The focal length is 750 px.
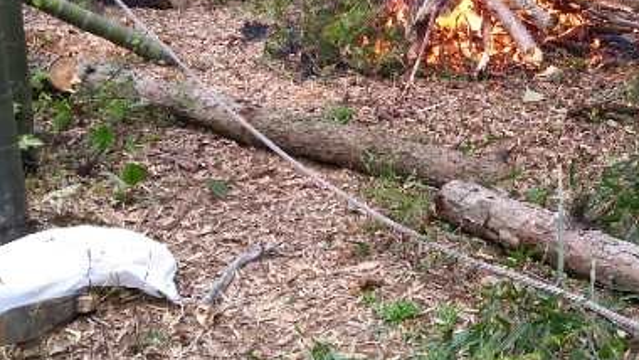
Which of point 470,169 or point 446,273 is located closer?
point 446,273

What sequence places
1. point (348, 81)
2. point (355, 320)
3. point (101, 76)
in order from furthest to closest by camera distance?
point (348, 81) → point (101, 76) → point (355, 320)

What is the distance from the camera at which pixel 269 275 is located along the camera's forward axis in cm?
349

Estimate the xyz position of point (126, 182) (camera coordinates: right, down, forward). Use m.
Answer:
(-0.99, 0.00, 4.02)

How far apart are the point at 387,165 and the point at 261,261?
1.12m

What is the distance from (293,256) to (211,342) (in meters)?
0.72

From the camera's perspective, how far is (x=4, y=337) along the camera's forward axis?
9.62 ft

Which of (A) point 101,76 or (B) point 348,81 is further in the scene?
(B) point 348,81

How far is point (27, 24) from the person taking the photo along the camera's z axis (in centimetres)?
633

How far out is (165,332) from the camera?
121 inches

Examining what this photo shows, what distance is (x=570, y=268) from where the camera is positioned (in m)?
3.36

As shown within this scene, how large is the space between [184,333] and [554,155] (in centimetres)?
270

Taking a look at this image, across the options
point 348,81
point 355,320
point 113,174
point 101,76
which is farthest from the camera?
point 348,81

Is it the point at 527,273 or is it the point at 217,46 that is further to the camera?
the point at 217,46

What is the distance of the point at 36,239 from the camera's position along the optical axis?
3164 mm

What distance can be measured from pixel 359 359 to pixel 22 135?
82.4 inches

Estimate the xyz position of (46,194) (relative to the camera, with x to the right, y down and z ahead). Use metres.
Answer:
(-1.34, 0.06, 3.86)

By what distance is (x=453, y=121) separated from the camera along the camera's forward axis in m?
5.28

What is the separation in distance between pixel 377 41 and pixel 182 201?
2.83 m

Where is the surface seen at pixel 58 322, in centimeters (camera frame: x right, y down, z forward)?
(-100, 54, 304)

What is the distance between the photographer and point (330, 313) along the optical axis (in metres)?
3.21

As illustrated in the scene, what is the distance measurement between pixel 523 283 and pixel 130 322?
5.11 ft

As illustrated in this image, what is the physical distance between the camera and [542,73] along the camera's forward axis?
19.9ft
